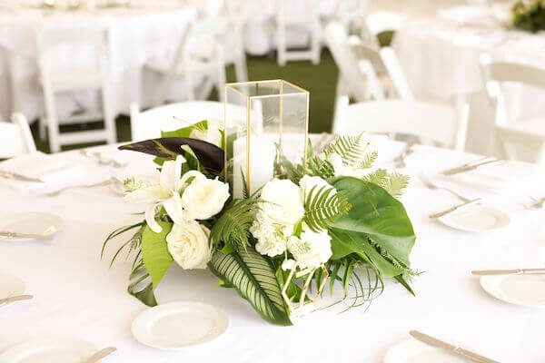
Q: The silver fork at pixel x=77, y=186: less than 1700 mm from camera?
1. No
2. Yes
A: 1.
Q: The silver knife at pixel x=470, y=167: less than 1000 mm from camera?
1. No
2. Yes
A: 1.
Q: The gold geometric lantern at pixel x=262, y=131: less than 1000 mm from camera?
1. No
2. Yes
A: 1.
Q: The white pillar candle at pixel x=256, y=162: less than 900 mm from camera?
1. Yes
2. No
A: 2.
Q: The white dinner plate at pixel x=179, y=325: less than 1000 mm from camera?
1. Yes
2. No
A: 2.
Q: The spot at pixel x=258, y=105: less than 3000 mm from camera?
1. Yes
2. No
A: 1.
